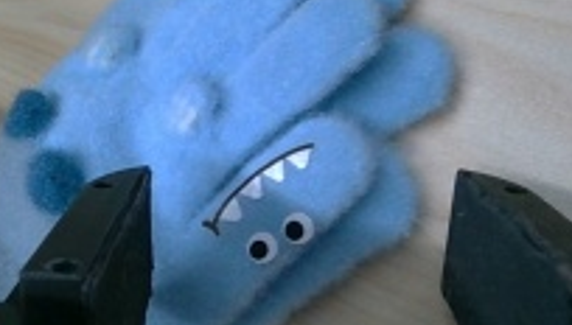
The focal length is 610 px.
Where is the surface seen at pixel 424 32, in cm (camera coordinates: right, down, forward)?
(2.7, -2.6, 12.5)

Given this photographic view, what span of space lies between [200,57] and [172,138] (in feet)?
0.064

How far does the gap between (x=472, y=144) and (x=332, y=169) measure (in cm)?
2.8

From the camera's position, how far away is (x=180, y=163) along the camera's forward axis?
12.0 centimetres

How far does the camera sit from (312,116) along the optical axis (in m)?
0.119

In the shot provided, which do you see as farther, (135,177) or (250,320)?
(250,320)

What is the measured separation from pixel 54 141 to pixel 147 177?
0.041m

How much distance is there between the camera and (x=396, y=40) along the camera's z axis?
12.4 cm

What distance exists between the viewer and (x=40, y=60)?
180mm

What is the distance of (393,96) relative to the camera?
11.9cm

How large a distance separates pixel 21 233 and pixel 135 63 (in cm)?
4.6

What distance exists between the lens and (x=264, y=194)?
4.42 inches

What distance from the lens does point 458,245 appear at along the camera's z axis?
0.091 m

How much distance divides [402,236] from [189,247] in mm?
40

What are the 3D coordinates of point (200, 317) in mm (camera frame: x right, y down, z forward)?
(-16, 28, 110)

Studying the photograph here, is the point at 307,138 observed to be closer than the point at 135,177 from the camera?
No

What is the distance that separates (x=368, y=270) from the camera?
11.8 centimetres

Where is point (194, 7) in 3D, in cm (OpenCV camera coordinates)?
(-2.0, -3.4, 13.4)

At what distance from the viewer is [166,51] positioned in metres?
0.132

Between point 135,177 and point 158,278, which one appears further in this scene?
point 158,278

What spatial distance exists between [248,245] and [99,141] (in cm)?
4.0
